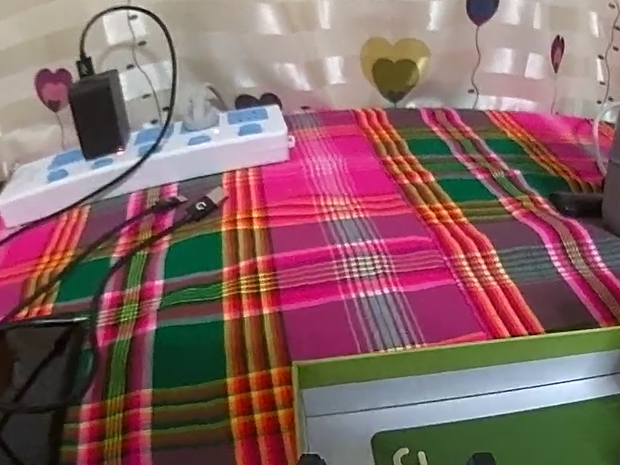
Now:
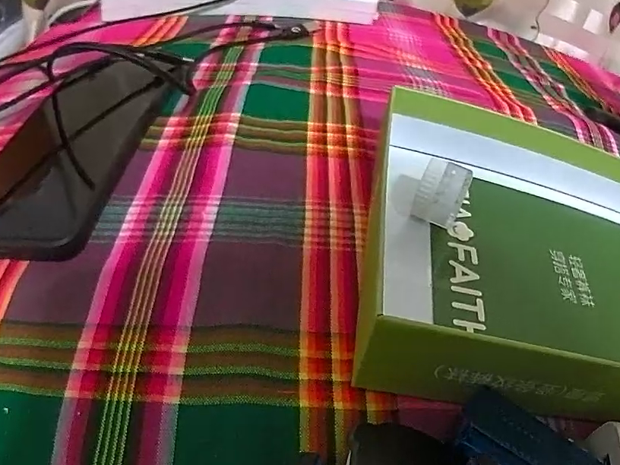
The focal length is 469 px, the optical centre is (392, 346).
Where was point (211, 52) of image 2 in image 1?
[113, 271]
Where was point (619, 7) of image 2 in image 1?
[558, 40]
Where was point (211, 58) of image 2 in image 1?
[114, 283]
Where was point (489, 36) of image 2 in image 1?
[425, 121]
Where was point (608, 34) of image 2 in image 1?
[554, 74]
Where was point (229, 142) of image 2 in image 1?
[146, 444]
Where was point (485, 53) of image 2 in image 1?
[424, 155]
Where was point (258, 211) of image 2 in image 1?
out of view
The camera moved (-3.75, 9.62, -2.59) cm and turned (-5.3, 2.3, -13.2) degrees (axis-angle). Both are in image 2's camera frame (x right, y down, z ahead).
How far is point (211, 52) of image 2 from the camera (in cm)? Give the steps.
Same point in image 1: (113, 271)
Lens distortion: too large to triangulate
Depth ≈ 26.0 cm
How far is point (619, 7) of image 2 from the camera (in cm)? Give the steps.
Same point in image 1: (558, 40)
Lens distortion: too large to triangulate
Depth ≈ 41.9 cm
